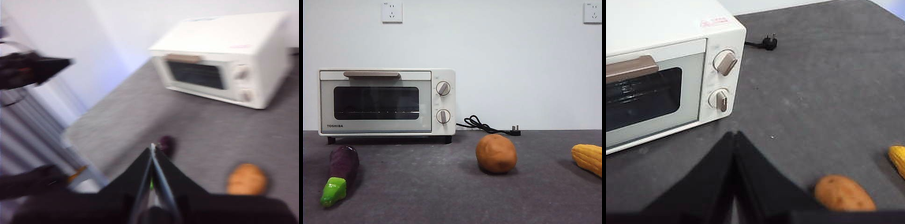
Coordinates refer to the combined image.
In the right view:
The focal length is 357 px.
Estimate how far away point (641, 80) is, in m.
0.484
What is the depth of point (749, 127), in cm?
63.5
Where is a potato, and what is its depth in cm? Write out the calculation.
Position in the image: (845, 195)
Opposite edges: (813, 192), (866, 192)
Size in pixels = 866 - 813 = 53 px
Physical size ~ 7.1 cm
Depth = focal length * physical size / size in pixels = 357 * 7.1 / 53 = 47.8 cm
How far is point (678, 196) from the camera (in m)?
0.085
